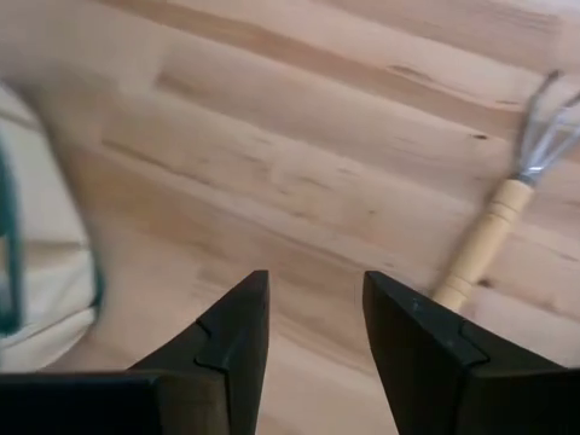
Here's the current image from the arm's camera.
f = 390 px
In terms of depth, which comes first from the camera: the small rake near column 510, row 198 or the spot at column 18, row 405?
The spot at column 18, row 405 is nearer the lens.
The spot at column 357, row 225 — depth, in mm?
Looks like 254 millimetres.
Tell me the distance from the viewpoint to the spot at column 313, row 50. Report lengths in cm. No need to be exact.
About 26 centimetres.
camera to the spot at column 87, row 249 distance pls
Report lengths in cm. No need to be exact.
Somewhere near 25 centimetres.
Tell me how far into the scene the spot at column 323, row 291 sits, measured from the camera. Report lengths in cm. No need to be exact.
Approximately 25 centimetres.
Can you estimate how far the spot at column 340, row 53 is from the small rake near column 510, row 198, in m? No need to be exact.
It comes to 0.14 metres.
